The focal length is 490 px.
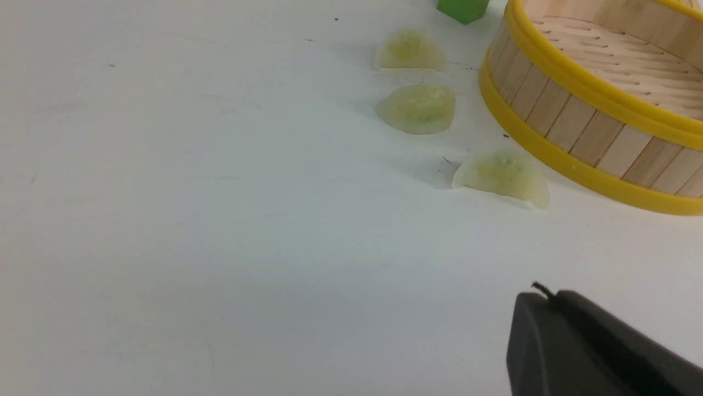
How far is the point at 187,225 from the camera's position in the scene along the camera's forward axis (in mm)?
243

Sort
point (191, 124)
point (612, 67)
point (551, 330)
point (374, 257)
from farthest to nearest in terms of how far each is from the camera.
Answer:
1. point (612, 67)
2. point (191, 124)
3. point (374, 257)
4. point (551, 330)

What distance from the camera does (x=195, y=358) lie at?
0.199 m

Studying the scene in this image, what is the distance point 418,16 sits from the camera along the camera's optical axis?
45.8 centimetres

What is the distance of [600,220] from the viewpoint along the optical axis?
31.0cm

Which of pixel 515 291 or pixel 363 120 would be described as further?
pixel 363 120

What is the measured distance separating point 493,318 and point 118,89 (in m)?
0.252

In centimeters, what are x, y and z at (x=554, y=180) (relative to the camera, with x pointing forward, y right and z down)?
(33.0, 13.3, -1.6)

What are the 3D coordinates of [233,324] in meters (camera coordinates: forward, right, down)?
(0.212, -0.052, 0.051)

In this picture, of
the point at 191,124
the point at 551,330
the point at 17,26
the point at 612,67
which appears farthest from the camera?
the point at 612,67

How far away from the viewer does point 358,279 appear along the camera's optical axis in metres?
0.242

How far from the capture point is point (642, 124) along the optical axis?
29.3cm

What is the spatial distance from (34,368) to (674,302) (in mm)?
308

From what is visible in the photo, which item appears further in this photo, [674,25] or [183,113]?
[674,25]

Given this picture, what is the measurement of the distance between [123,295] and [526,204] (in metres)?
0.228

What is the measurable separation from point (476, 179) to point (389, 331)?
127mm

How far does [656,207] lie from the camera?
0.327m

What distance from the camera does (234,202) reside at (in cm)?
25.9

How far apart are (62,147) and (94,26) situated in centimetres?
12.5

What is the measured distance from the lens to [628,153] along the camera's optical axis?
308 millimetres

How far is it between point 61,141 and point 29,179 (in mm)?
30

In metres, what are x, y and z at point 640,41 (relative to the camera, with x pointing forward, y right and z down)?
(0.450, 0.259, -0.147)

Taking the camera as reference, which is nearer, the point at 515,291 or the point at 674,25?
the point at 515,291
